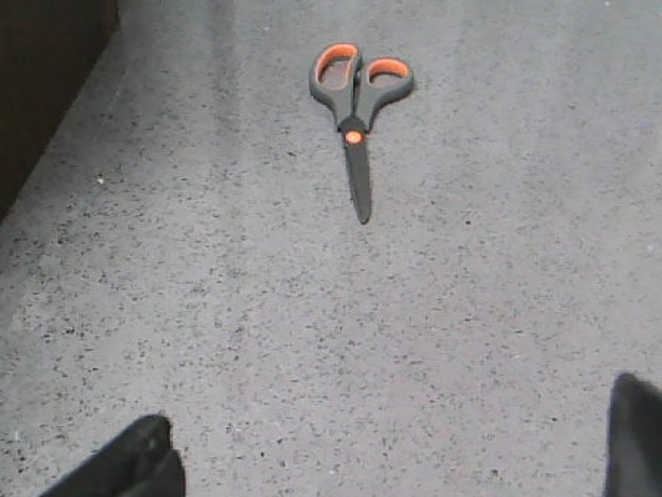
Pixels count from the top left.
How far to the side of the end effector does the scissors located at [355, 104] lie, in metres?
Left 0.029 metres
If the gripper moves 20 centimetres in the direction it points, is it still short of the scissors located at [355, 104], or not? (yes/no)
Yes
